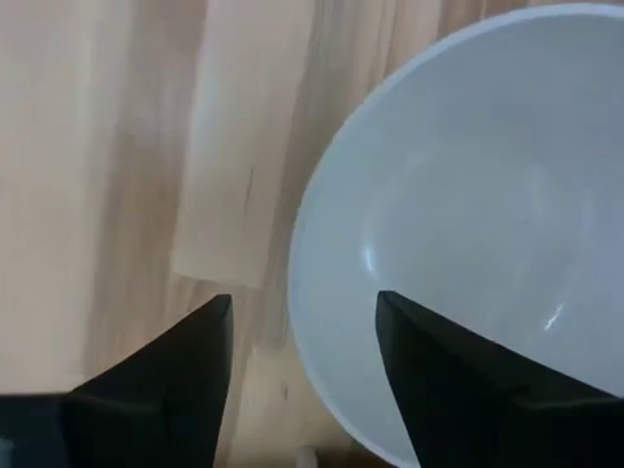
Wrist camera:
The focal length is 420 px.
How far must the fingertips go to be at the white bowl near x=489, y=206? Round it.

0.11 meters

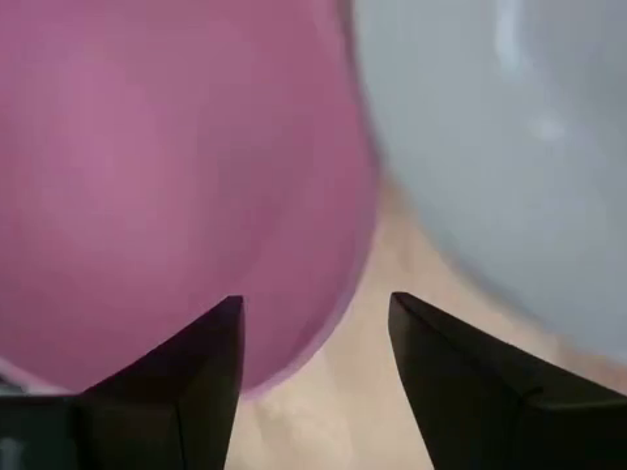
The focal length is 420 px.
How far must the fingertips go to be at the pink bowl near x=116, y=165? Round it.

0.11 meters

